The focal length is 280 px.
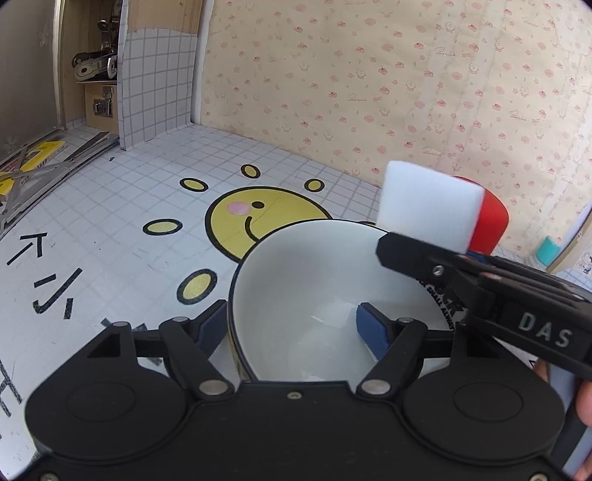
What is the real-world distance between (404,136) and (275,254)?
259mm

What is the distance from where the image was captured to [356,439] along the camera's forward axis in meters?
0.042

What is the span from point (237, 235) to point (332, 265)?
4.10 inches

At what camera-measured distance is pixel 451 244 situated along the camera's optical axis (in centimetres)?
12.8

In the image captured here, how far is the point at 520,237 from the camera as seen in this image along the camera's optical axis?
0.290m

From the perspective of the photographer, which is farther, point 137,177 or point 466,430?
point 137,177

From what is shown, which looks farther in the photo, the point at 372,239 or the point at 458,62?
the point at 458,62

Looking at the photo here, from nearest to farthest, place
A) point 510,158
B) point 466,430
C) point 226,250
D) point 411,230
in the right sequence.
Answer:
point 466,430 < point 411,230 < point 226,250 < point 510,158

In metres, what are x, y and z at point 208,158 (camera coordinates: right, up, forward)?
(-0.104, 0.104, 0.314)

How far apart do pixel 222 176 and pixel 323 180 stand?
0.400 feet

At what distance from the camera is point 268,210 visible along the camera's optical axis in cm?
25.8

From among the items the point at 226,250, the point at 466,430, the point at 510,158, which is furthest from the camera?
the point at 510,158

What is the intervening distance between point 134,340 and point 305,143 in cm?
33.6

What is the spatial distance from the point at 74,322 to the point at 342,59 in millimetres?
360

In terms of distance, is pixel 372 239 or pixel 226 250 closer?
pixel 372 239

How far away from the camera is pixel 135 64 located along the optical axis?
0.794 ft

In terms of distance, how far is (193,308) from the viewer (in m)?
0.163

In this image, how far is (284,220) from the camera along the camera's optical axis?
0.824ft

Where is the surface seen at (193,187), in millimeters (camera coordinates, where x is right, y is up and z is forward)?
(-101, 56, 262)

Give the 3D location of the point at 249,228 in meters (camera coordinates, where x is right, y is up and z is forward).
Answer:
(-0.037, 0.013, 0.232)

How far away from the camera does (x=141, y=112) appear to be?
0.960ft

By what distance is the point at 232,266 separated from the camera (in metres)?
0.198

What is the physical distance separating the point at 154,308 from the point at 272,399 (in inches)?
5.15
